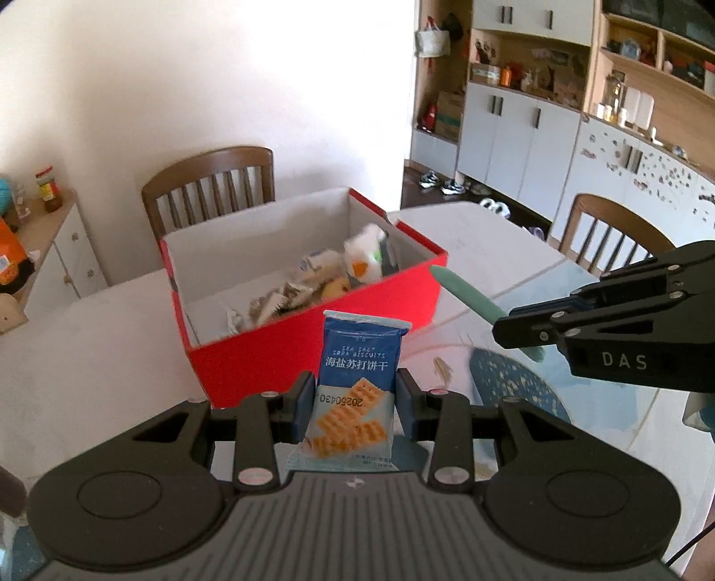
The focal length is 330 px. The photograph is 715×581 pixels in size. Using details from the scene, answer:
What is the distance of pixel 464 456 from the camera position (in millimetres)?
65

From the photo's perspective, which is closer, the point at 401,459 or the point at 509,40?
the point at 401,459

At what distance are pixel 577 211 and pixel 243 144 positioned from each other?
114.2 centimetres

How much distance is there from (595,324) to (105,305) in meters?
0.591

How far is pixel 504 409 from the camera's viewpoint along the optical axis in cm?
8.5

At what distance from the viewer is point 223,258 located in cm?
43.7

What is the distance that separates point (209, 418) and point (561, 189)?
8.012 feet

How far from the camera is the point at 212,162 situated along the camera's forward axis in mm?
941

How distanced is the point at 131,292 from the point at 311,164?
3.009ft

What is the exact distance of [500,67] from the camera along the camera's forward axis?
81.97 inches

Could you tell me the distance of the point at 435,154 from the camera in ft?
9.353

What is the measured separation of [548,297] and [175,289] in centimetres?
52.4

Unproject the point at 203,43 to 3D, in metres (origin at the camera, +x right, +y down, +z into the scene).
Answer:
(-0.462, -0.785, 0.723)

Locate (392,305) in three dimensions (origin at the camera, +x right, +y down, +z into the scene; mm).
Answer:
(40, 6, 350)

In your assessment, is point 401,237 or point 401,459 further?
point 401,237

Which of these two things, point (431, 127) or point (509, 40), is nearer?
point (509, 40)

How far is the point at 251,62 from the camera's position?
843mm

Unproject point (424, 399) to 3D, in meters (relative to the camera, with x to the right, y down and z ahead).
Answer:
(0.024, 0.034, 0.108)

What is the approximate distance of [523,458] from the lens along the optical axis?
0.061 meters

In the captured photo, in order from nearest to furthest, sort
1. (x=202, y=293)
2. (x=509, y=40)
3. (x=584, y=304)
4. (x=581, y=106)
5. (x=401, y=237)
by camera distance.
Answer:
(x=584, y=304) < (x=401, y=237) < (x=202, y=293) < (x=581, y=106) < (x=509, y=40)

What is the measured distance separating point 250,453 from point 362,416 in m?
0.074

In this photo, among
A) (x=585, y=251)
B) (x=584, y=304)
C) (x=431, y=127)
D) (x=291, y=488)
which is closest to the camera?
(x=291, y=488)

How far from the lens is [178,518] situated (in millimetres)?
44
